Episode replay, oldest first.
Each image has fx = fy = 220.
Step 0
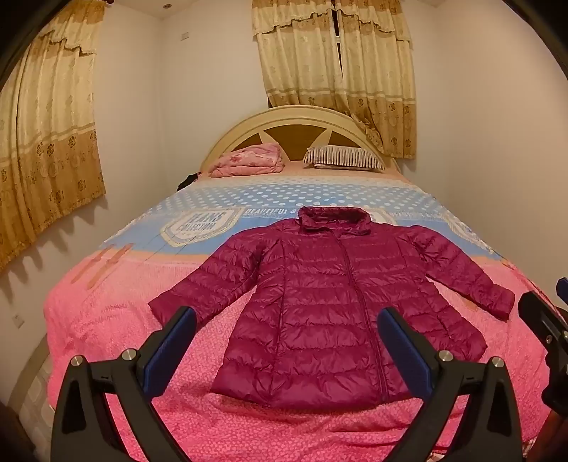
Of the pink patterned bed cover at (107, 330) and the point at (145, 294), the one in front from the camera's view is the pink patterned bed cover at (107, 330).
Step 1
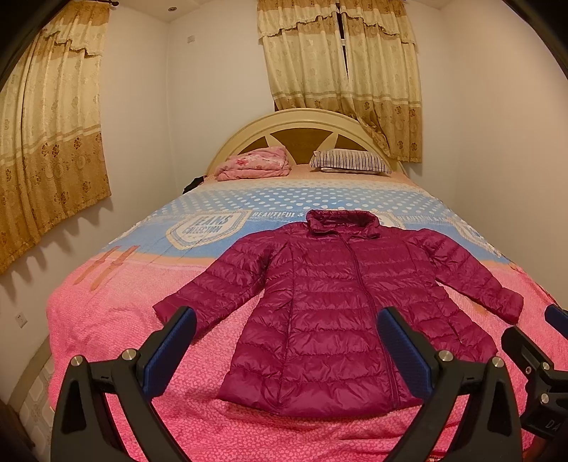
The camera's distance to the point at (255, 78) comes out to 1560 mm.
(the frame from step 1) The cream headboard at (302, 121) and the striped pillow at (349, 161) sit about 579 mm from each other.
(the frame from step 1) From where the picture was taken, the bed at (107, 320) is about 350 mm away.
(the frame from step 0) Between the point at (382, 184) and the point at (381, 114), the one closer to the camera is the point at (382, 184).
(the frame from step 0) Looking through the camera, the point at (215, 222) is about 777 mm away.
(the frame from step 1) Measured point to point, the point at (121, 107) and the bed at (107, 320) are 1891 mm apart.
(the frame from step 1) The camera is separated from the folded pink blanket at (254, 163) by 1498 mm.
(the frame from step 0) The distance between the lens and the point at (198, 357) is 294 mm.
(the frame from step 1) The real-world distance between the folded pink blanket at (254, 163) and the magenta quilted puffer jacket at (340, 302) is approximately 1363 mm.
